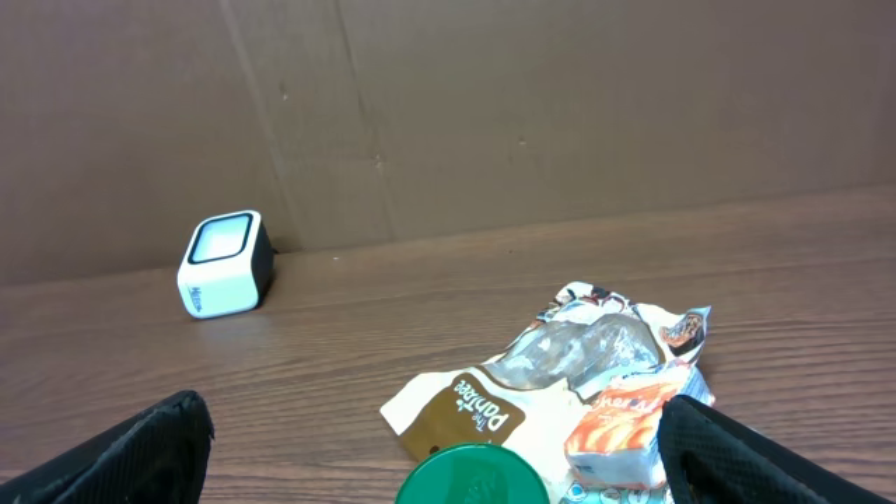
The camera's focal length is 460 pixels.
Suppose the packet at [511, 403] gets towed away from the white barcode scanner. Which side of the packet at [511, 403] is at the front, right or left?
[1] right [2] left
1
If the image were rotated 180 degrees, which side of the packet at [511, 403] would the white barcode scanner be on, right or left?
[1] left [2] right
2
